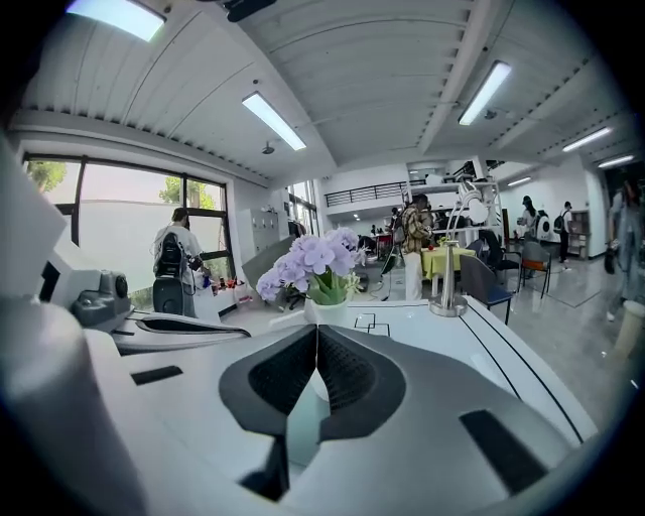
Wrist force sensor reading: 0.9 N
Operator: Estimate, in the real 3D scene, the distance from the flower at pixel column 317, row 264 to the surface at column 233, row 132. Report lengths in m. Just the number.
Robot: 2.70
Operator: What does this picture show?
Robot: A wide-angle view from a gripper shows a small pot of flowers on a table in a large, bright workspace with several people in the background.
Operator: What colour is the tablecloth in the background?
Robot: Yellow
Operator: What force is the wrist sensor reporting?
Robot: The wrist sensor is reporting a force of 0.9 N.
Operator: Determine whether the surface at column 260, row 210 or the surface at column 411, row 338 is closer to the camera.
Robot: surface at column 411, row 338
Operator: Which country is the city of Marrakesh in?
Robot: Marrakesh is in Morocco.
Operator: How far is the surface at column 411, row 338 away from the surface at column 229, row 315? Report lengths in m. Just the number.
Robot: 2.77
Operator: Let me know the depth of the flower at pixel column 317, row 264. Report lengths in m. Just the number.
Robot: 0.20
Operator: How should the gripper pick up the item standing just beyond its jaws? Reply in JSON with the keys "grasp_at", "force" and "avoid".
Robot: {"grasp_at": "the sides of the pot", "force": "gentle", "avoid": "squeezing the petals or tipping the pot"}
